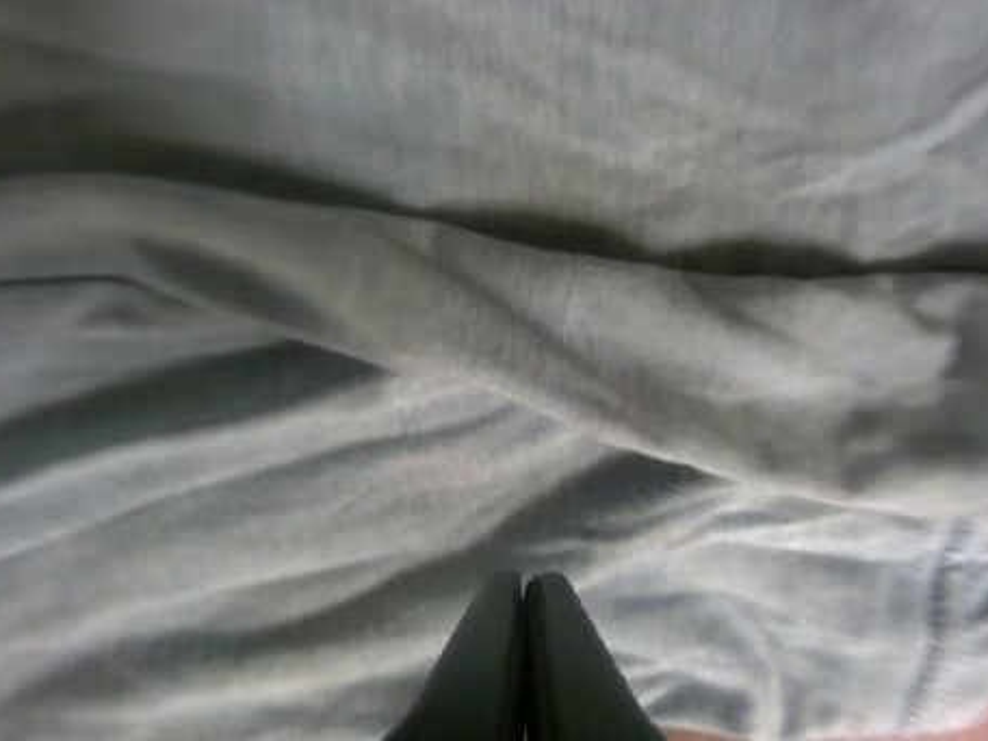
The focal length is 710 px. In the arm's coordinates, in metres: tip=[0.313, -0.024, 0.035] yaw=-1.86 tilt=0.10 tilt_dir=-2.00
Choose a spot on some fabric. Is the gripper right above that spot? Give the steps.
Fabric: pixel (579, 271)
Where the gripper would land: (499, 433)
Gap right in the image ≈ 0.014 m
Gap up in the image ≈ 0.034 m
Image right, in the arm's axes = (cos(yaw), sin(yaw)) = (cos(-1.86), sin(-1.86)) = (-0.285, -0.958)
Image up, in the arm's axes = (-sin(yaw), cos(yaw)) = (0.958, -0.285)
Move = gap right × image right + gap up × image up = 0.014 × (-0.285, -0.958) + 0.034 × (0.958, -0.285) = (0.029, -0.023) m
New position = tip + move = (0.313, -0.024) + (0.029, -0.023) = (0.342, -0.047) m
Distance to move = √(0.029² + (-0.023)²) = 0.037 m
Lined up (within 0.02 m)? 0.037 ≥ 0.02, so no
